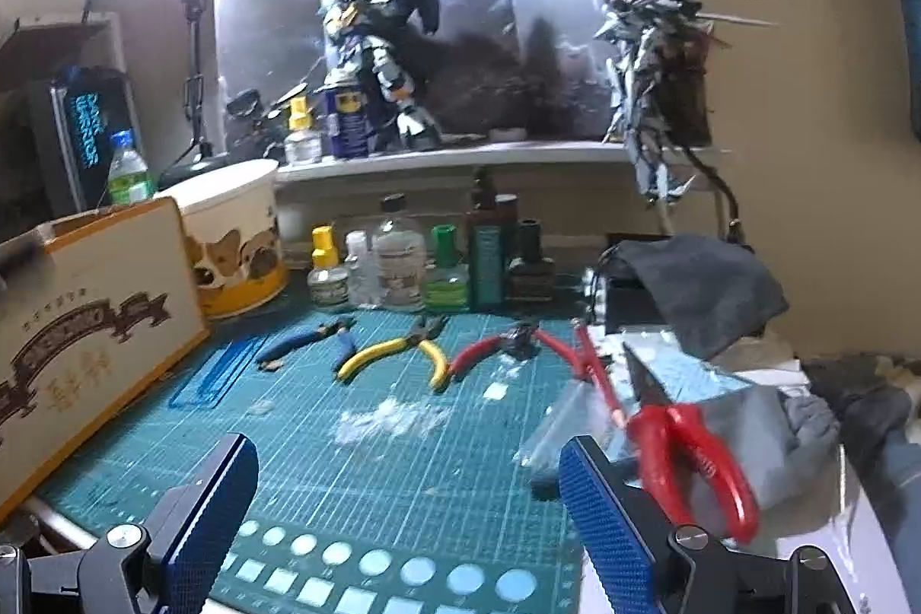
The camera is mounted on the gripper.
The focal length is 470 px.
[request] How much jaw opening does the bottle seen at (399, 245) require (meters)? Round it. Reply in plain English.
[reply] The estimated width of the bottle seen at (399, 245) is 0.05 meters.
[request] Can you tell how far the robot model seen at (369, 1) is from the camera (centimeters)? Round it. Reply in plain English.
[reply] The robot model seen at (369, 1) lies at roughly 43 centimeters from the camera.
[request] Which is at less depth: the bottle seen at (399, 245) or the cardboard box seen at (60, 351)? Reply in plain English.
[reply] The nearer to the camera, of the bottle seen at (399, 245) and the cardboard box seen at (60, 351), is the cardboard box.
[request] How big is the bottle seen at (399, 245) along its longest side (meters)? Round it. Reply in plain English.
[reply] Lengthwise, the bottle seen at (399, 245) comes in at around 0.11 meters.
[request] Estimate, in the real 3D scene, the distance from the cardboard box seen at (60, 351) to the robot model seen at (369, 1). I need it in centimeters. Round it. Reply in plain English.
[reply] Between the cardboard box seen at (60, 351) and the robot model seen at (369, 1), the distance is 46 centimeters.
